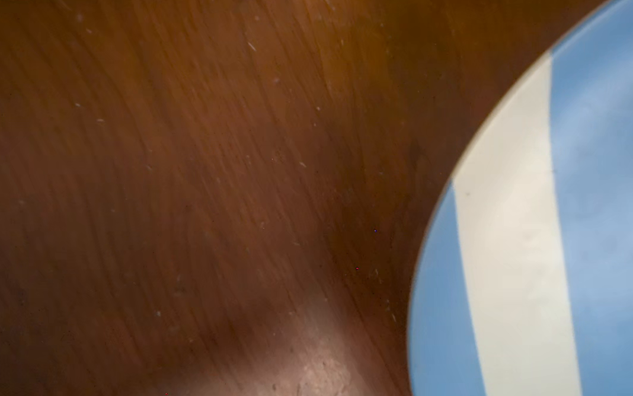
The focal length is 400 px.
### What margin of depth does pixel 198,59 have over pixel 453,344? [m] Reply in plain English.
Measured from the camera, pixel 198,59 sits behind pixel 453,344 by 0.037 m.

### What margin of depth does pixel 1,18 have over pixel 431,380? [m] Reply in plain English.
Measured from the camera, pixel 1,18 sits behind pixel 431,380 by 0.022 m.

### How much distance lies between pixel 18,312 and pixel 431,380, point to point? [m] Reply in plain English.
Taking depth into account, pixel 18,312 and pixel 431,380 are 0.137 m apart.

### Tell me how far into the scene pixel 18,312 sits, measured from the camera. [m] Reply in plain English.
The camera depth at pixel 18,312 is 0.138 m.

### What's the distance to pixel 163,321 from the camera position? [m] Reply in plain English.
Seen from the camera, pixel 163,321 lies at a depth of 0.148 m.

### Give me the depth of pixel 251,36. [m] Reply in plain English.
The image puts pixel 251,36 at a depth of 0.161 m.

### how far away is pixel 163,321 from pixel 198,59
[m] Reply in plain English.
The actual distance between pixel 198,59 and pixel 163,321 is close to 0.091 m.

